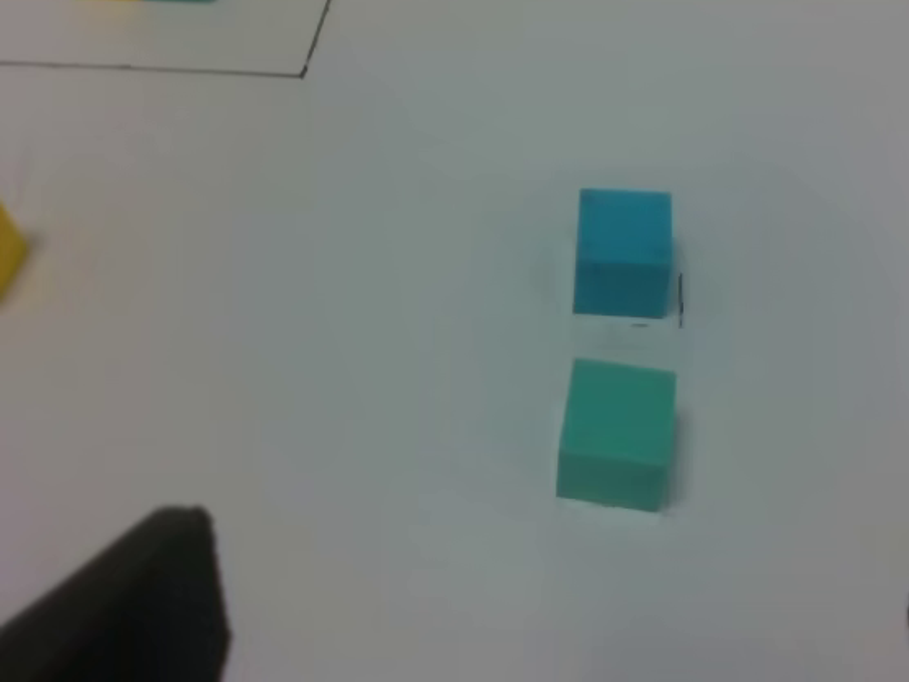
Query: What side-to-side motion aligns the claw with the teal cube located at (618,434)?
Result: right: 3.8 cm
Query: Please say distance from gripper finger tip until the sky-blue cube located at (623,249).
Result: 30.4 cm
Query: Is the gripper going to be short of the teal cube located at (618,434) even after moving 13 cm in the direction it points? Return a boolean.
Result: true
